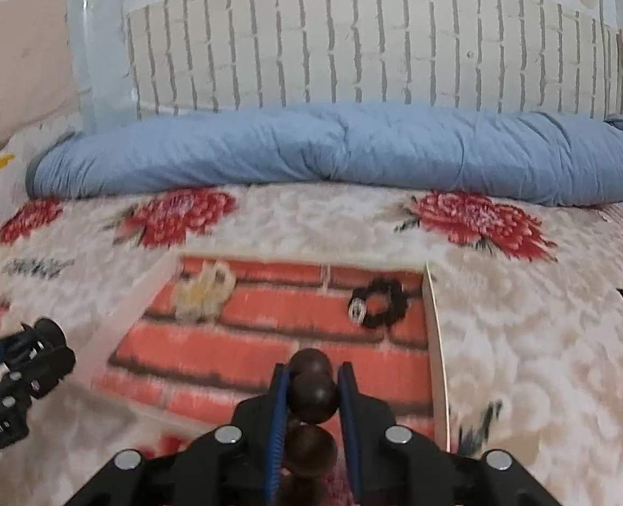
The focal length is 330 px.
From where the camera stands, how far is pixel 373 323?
32.4 centimetres

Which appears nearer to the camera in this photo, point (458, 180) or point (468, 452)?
point (468, 452)

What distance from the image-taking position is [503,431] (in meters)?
0.211

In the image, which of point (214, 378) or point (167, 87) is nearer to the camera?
point (214, 378)

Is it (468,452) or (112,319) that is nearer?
(468,452)

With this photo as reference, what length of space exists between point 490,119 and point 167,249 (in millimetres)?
762

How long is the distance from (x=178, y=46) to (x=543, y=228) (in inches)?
47.46

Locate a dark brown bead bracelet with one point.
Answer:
[313, 397]

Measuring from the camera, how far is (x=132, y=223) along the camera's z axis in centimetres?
60.1

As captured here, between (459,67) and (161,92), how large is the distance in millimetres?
1022

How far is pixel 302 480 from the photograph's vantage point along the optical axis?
95 millimetres

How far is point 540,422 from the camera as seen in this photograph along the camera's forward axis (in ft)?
0.680

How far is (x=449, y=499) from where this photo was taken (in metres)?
0.047

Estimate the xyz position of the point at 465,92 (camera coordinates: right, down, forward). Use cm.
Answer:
(49.5, -53.5, 91.1)

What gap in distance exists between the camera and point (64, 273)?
0.449 metres

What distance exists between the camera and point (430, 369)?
10.70 inches

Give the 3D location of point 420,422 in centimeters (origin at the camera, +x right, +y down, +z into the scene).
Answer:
(8.7, 13.3, 23.0)

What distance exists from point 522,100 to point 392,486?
121.9 centimetres
